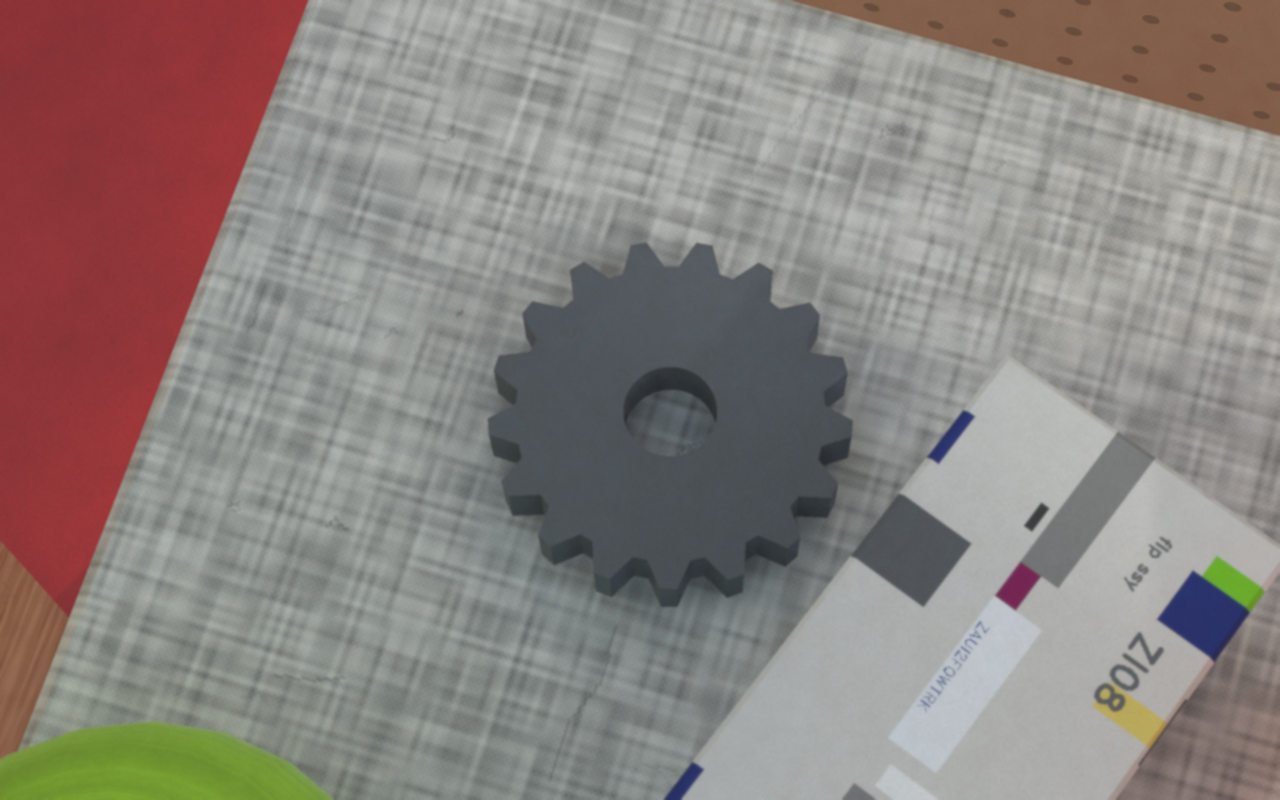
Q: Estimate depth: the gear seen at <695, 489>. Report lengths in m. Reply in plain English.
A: It's about 0.385 meters away.
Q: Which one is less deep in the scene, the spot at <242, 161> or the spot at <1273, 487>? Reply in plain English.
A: That's the spot at <1273, 487>.
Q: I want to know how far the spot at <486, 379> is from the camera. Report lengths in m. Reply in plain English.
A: Estimated at 0.401 meters.
